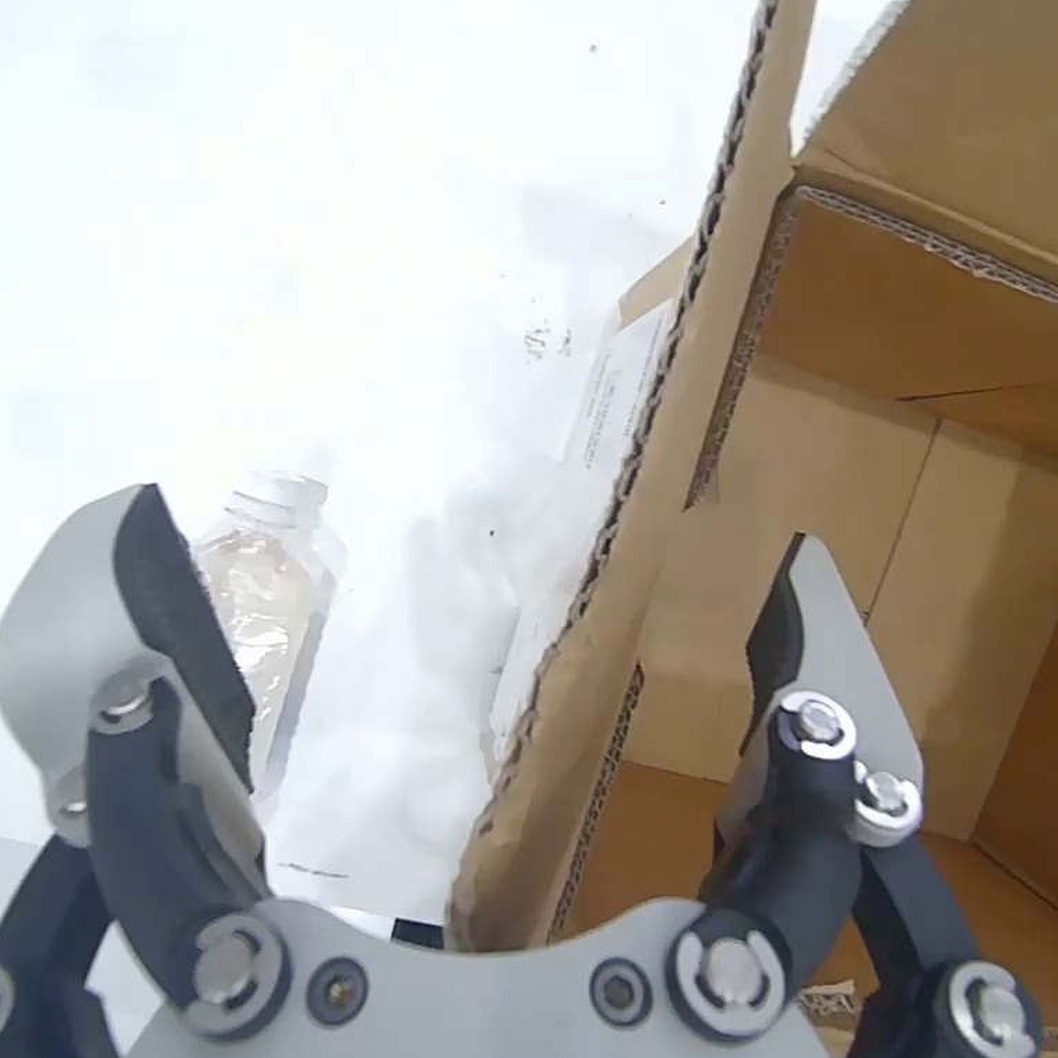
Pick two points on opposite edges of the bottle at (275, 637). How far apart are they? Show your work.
Actual size ≈ 13.9 cm
Opposite edges: (253, 475), (290, 744)
Apparent size = √((290 − 253)² + (744 − 475)²) = 272 px
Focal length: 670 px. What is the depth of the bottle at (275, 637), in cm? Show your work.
Depth = focal length × actual size / apparent size = 670 × 13.9 / 272 = 34.2 cm
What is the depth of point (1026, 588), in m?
0.348
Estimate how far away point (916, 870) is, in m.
0.080
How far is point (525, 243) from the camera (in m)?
0.319
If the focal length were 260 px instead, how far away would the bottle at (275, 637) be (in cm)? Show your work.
Depth = focal length × actual size / apparent size = 260 × 13.9 / 272 = 13.3 cm
